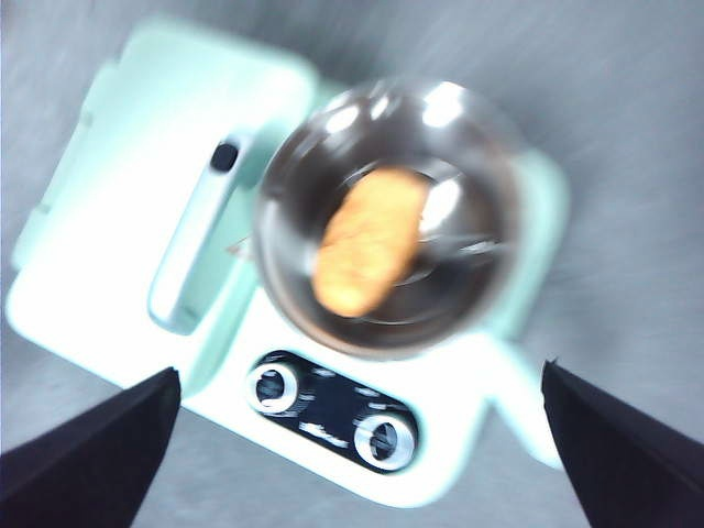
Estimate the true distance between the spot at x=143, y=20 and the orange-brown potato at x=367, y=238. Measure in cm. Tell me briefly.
Around 37.5 centimetres.
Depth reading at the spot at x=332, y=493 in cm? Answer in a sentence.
I'd estimate 39.2 centimetres.
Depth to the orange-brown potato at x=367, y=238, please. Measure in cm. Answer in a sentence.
That's 27.6 centimetres.
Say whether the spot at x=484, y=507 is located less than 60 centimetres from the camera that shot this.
Yep.
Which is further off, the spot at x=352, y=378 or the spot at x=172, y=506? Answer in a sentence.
The spot at x=172, y=506 is deeper.
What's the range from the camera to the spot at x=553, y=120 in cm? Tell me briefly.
41.2 centimetres, roughly.
